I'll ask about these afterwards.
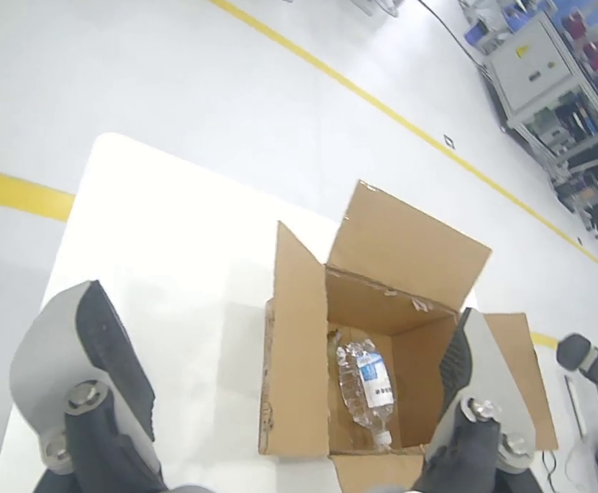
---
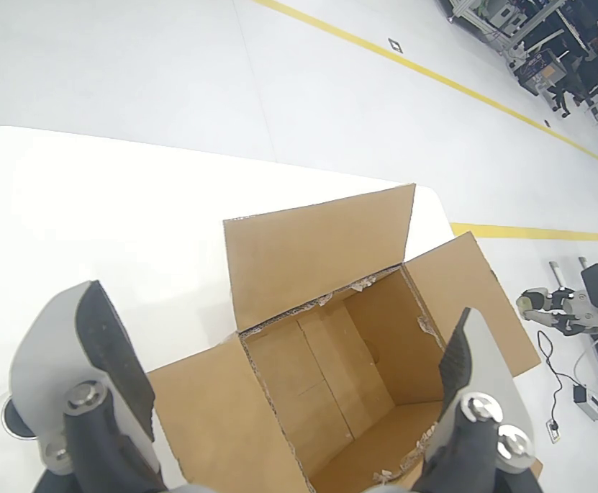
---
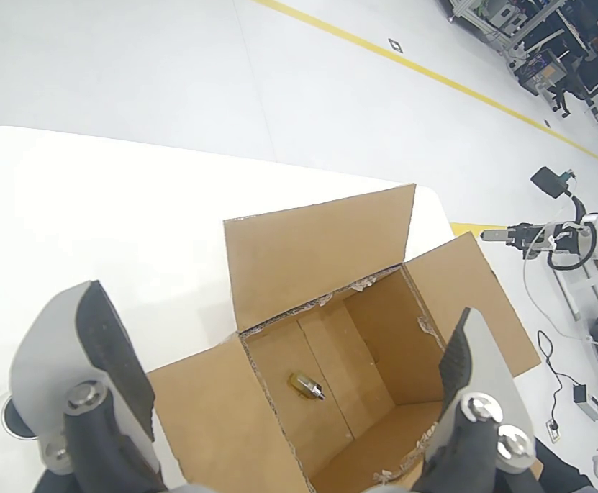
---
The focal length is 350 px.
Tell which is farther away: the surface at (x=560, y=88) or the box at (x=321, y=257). surface at (x=560, y=88)
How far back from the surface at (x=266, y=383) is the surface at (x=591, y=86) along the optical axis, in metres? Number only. 4.99
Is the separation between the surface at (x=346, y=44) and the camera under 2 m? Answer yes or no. No
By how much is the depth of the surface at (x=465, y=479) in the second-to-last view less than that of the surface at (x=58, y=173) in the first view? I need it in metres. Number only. 1.01
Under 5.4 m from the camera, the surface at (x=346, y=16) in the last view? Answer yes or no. Yes
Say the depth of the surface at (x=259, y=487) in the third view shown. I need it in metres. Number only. 0.28
